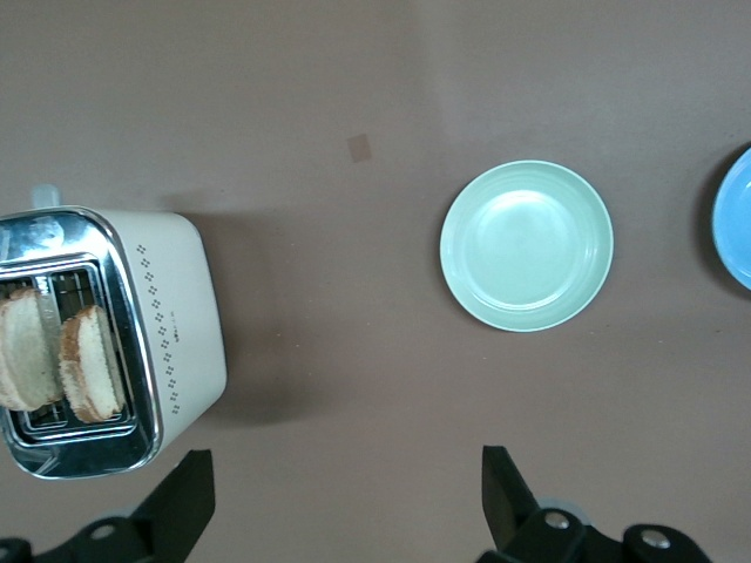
Based on this camera view, which vertical direction (down or up) decreases the gripper's distance from the toaster @ (136, 264)?
[1] down
[2] up
[2] up
Someone wants to drag the pale green plate @ (528, 231) to the bread slice @ (89, 372). Do they drag it right or left in the picture?
[1] left
[2] right
[1] left
Does the toaster @ (136, 264) need moving right or left to be centred horizontally in the frame?
[1] left
[2] right
[2] right
